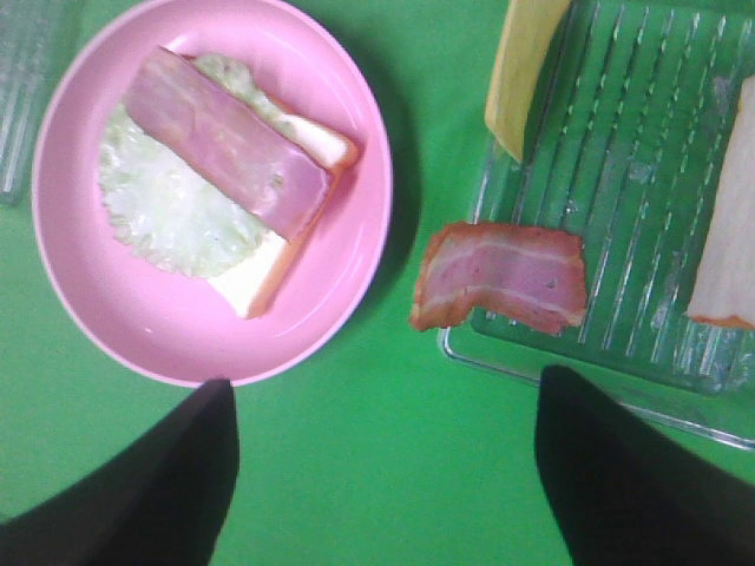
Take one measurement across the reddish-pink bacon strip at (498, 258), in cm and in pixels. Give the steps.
Physical size ≈ 4.4 cm
Opposite edges: (497, 312), (500, 223)
Size in pixels = √((500 − 497)² + (312 − 223)²) = 89 px
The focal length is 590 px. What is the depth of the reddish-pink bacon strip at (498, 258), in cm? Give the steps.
Distance = focal length × physical size ÷ size in pixels = 590 × 4.4 ÷ 89 = 29.2 cm
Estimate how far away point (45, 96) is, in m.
0.37
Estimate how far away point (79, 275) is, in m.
0.34
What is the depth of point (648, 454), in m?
0.08
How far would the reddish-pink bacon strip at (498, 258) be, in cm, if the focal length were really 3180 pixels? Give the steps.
Distance = focal length × physical size ÷ size in pixels = 3180 × 4.4 ÷ 89 = 157.2 cm
